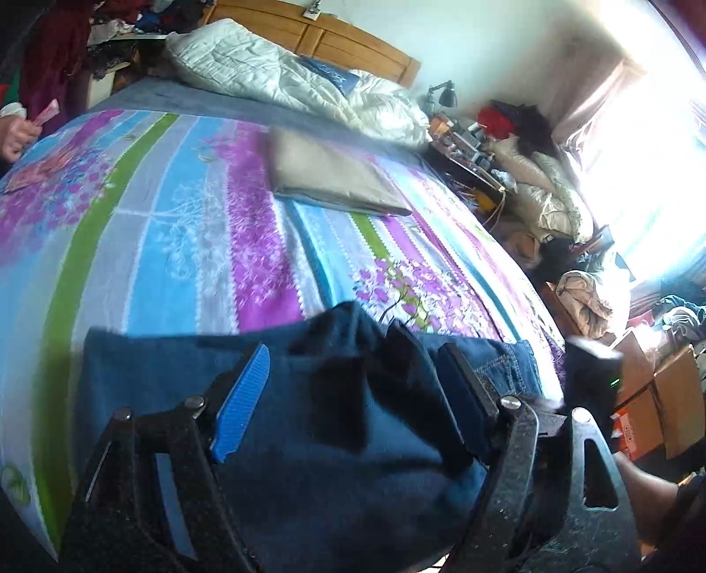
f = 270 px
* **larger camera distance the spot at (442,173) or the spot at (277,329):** spot at (442,173)
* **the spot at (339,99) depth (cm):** 96
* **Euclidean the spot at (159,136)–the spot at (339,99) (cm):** 79
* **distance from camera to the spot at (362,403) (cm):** 23
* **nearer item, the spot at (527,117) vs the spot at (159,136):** spot at (159,136)
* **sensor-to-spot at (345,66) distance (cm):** 120
